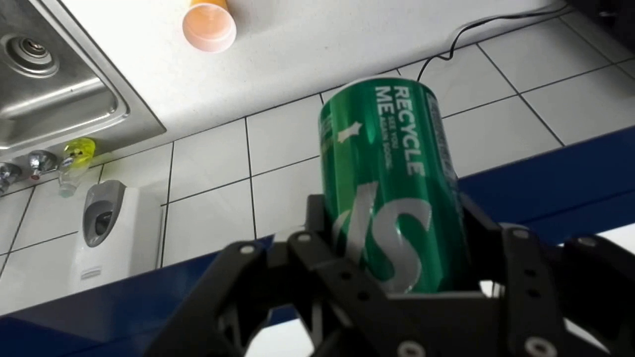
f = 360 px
Q1. Please compare the point at (14, 250) and the can at (381, 148) and say which is nearer to the camera.
A1. Should be the can at (381, 148).

Q2. Please verify whether the lens is less than 190 centimeters from the point at (116, 74).
A2. yep

Q3. How much distance lies between the point at (196, 261) and the can at (381, 148), point to point (centimeters)?
A3. approx 23.1 centimeters

Q4. If I'm looking through this camera, how far away is the point at (153, 18) (centimeters)?
A4. Close to 70.8 centimeters.

Q5. Between the point at (14, 250) and the point at (84, 267), what's the distance (centimeters)?
A5. Looks like 35.7 centimeters.

Q6. distance camera the point at (487, 20)
In centimeters, please.
A6. About 85.4 centimeters.

Q7. Does the point at (196, 261) or the point at (537, 319) sit farther from the camera?
A7. It's the point at (196, 261).

